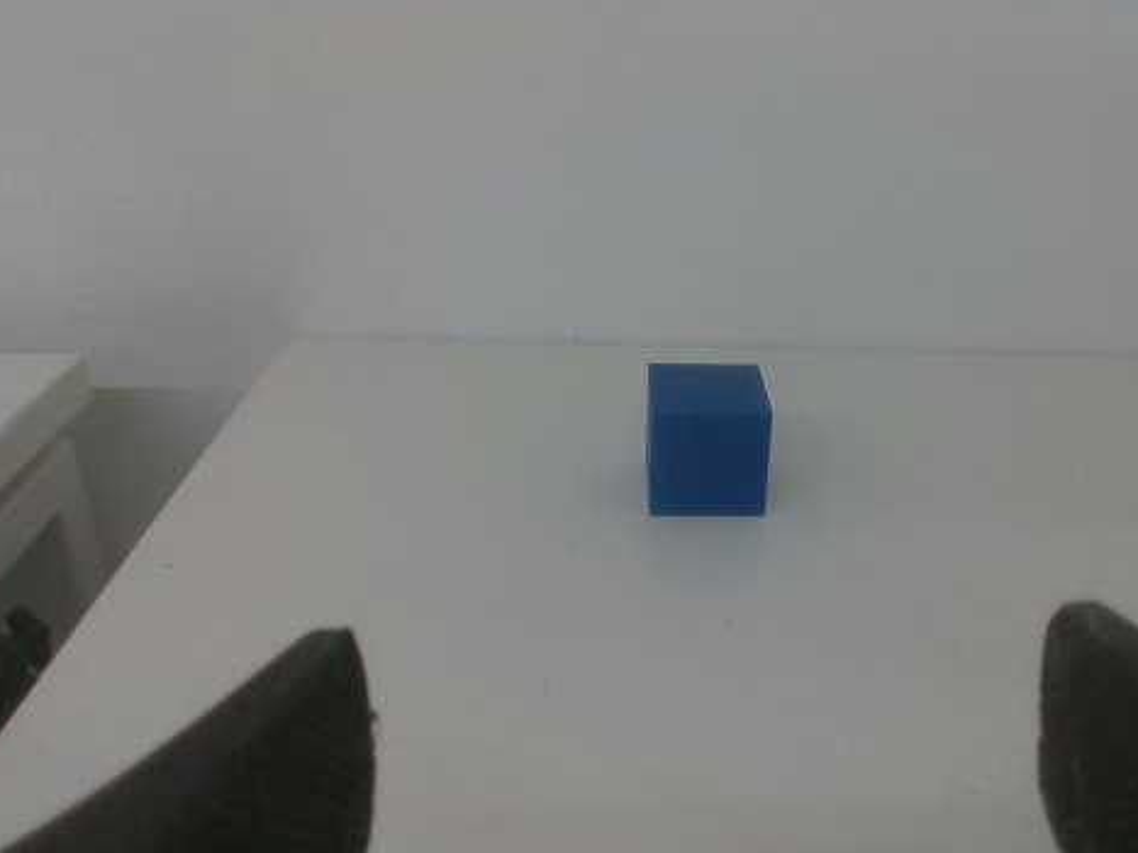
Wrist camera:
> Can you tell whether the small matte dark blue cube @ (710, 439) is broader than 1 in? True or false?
true
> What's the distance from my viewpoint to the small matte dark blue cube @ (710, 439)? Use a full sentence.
In this image, the depth of the small matte dark blue cube @ (710, 439) is roughly 18.5 in.
